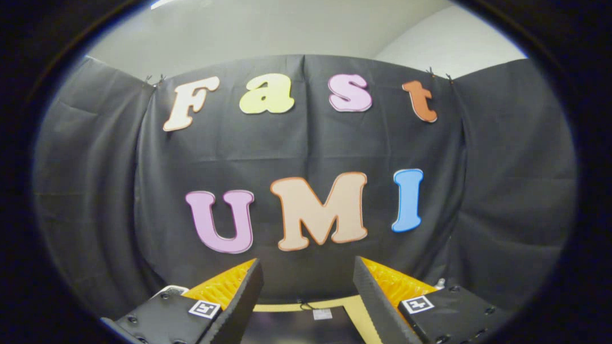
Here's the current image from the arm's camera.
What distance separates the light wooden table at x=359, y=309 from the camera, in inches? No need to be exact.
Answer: Roughly 21 inches
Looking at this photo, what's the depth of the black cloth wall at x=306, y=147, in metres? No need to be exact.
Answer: Roughly 0.68 metres
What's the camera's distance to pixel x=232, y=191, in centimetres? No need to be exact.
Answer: Roughly 66 centimetres
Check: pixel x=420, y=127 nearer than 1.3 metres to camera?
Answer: Yes
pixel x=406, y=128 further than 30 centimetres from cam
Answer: Yes
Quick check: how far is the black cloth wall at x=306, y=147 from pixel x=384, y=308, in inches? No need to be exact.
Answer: Roughly 25 inches
